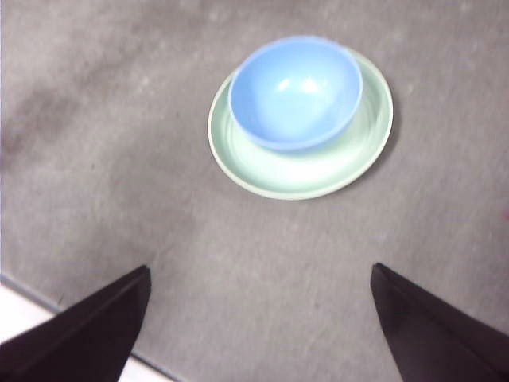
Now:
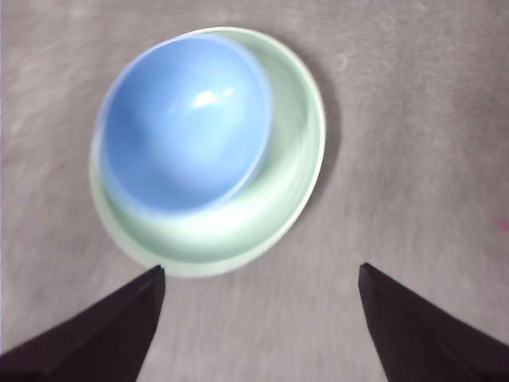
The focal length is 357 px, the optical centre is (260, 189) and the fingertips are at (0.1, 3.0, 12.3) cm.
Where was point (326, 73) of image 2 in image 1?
[396, 93]
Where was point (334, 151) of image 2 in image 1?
[392, 145]
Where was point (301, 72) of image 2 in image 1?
[382, 83]
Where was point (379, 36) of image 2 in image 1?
[438, 77]
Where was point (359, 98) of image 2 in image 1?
[416, 113]
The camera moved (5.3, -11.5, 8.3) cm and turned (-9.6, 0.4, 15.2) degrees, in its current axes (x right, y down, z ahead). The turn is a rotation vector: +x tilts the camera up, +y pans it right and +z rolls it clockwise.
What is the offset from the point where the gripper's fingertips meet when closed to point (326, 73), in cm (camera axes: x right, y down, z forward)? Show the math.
Match in image 1: (396, 93)
Lens distortion: small
With the camera's turn undone = (396, 93) rotated by (9.6, -0.4, -15.2) degrees = (363, -9)
Parallax in y = -9 − 73 = -82 px
Pixels from centre = -9 − 189 = -198 px
Depth = (focal length × move down − pixels from centre × move ahead) / parallax = (357 × (-11.5) − (-198) × 8.3) / (-82) = (-4105.5 − (-1643.4)) / (-82) = -2462.1 / (-82) = 30.0 cm
Right of the camera = (x − centre x) × depth / focal length = (326 − 260) × 30.0 / 357 = 5.5 cm
Down from the camera = (y − centre y) × depth / focal length = (73 − 189) × 30.0 / 357 = -9.7 cm
Offset = (right, down, depth) − fingertips = (5.5, -9.7, 30.0) − (0.1, 3.0, 12.3) = (5.4, -12.7, 17.7) cm
Is that point where the fingertips would close? no
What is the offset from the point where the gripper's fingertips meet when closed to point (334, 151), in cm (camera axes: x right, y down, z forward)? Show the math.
Match in image 1: (392, 145)
Lens distortion: small
With the camera's turn undone = (392, 145) rotated by (9.6, -0.4, -15.2) degrees = (370, 48)
Parallax in y = 48 − 151 = -103 px
Pixels from centre = 48 − 189 = -141 px
Depth = (focal length × move down − pixels from centre × move ahead) / parallax = (357 × (-11.5) − (-141) × 8.3) / (-103) = (-4105.5 − (-1170.3)) / (-103) = -2935.2 / (-103) = 28.5 cm
Right of the camera = (x − centre x) × depth / focal length = (334 − 260) × 28.5 / 357 = 5.9 cm
Down from the camera = (y − centre y) × depth / focal length = (151 − 189) × 28.5 / 357 = -3.0 cm
Offset = (right, down, depth) − fingertips = (5.9, -3.0, 28.5) − (0.1, 3.0, 12.3) = (5.8, -6.0, 16.2) cm
Is that point where the fingertips would close? no
